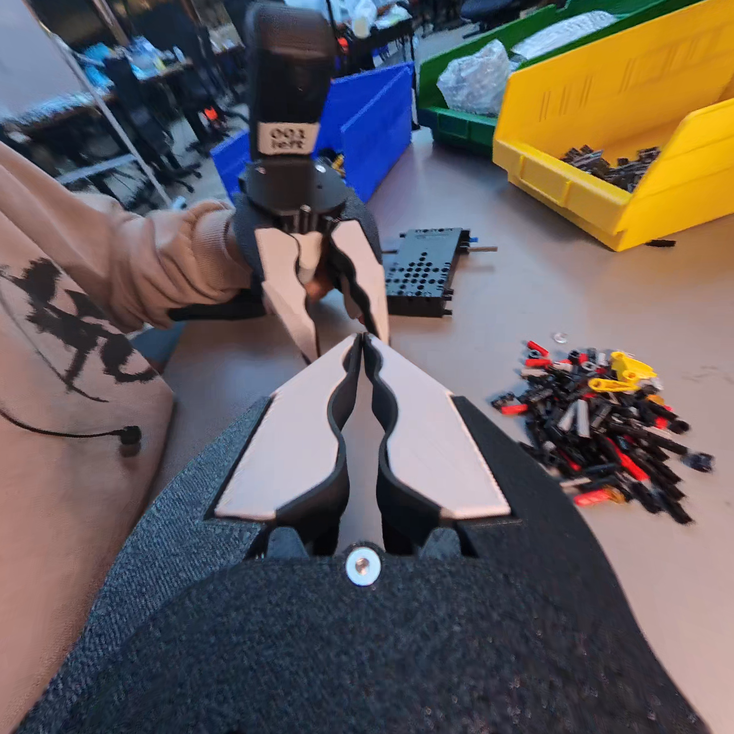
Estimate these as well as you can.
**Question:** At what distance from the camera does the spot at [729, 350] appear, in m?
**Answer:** The spot at [729, 350] sits about 0.196 meters away.

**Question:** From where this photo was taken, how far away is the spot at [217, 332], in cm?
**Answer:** The depth is 34.1 centimeters.

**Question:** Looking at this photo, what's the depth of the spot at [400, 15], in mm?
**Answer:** Estimated at 1821 millimeters.

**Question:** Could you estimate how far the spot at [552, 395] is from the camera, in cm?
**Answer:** It's roughly 19.8 centimeters from the lens.

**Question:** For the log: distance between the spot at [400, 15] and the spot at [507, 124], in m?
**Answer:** approx 2.334 meters

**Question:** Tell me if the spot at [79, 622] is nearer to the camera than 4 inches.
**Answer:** No

